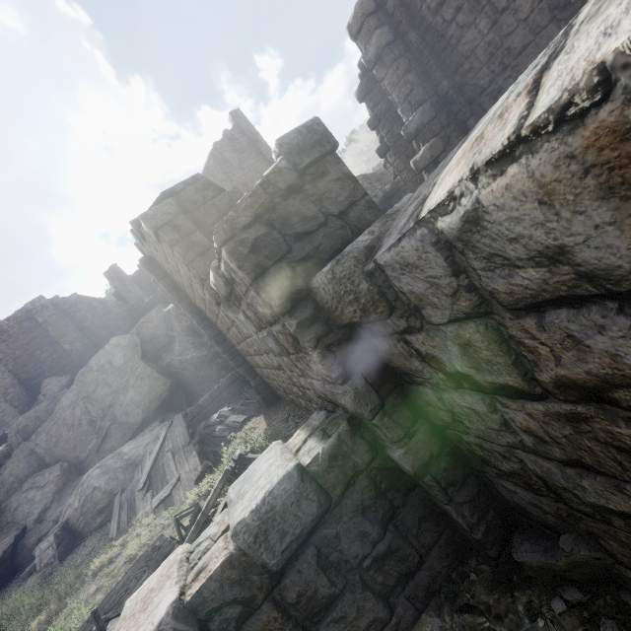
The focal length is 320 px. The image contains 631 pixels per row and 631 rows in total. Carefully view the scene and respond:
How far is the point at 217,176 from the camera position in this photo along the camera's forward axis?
3097 cm

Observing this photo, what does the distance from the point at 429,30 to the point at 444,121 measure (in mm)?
2417

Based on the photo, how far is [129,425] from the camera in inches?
731

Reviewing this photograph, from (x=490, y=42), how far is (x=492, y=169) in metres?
10.6

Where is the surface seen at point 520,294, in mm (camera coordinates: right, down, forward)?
(710, -74, 1096)

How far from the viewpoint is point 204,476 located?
9.13 metres

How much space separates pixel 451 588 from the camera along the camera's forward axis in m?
2.65

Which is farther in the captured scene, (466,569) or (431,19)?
(431,19)

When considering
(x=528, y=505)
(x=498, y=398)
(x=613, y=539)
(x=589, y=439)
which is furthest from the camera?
(x=528, y=505)

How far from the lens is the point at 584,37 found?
74 centimetres

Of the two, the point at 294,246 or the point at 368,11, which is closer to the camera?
the point at 294,246

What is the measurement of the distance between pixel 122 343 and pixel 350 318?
894 inches

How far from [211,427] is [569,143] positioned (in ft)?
42.6

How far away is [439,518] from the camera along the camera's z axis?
112 inches

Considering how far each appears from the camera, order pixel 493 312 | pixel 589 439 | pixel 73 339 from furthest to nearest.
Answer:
pixel 73 339 → pixel 589 439 → pixel 493 312

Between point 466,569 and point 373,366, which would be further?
point 466,569

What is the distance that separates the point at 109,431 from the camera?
731 inches

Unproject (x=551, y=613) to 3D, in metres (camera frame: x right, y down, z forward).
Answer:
(1.63, 2.05, 2.17)

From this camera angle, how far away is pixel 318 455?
258 cm

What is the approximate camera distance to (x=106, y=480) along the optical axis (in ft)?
42.2

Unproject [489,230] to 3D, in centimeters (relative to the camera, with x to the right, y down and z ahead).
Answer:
(56, -27, 101)

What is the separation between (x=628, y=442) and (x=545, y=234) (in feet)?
3.05

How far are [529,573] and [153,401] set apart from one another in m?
20.4
